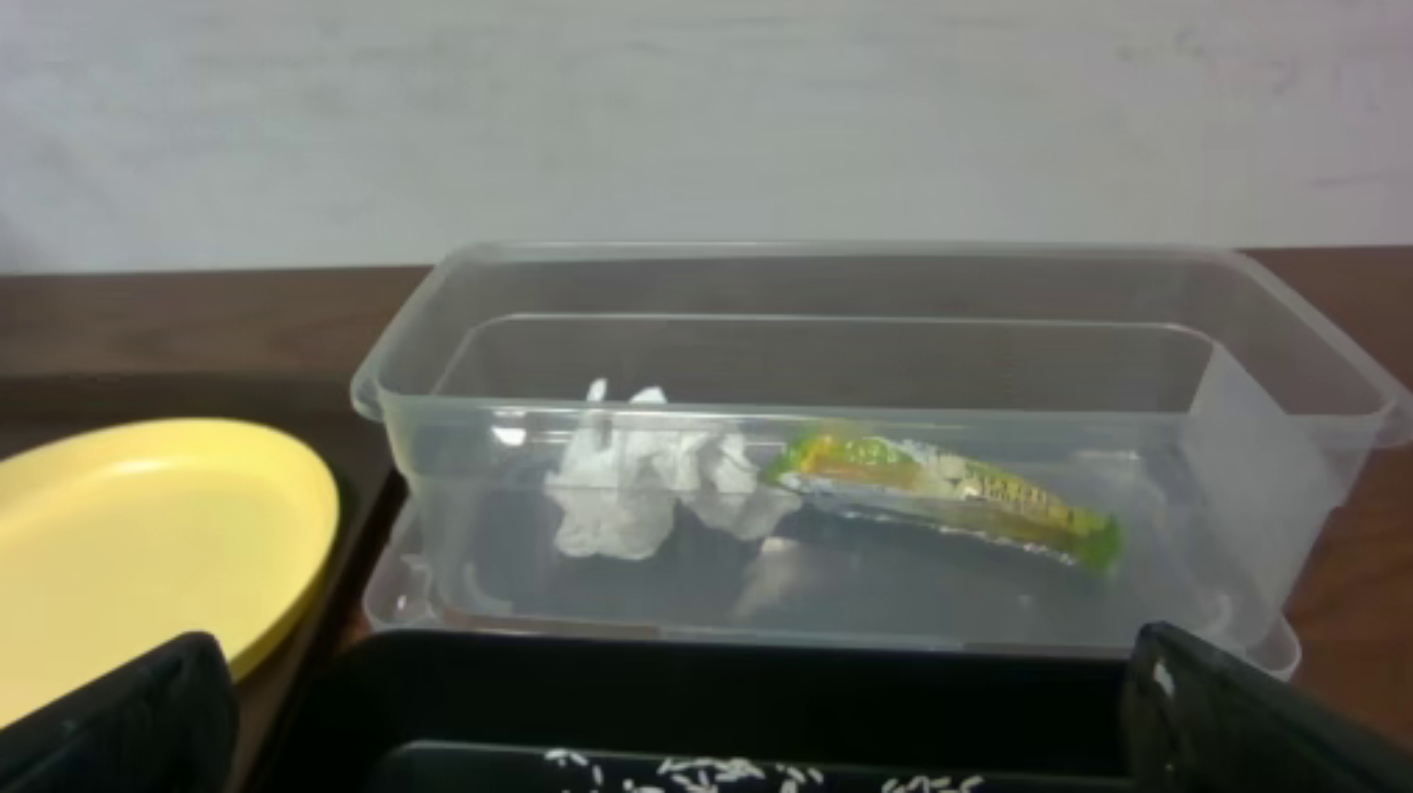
In this image, the depth of the white tissue @ 632,468 is roughly 29 centimeters.
From the viewpoint of this photo, the snack wrapper @ 863,477 is 28 centimeters away.
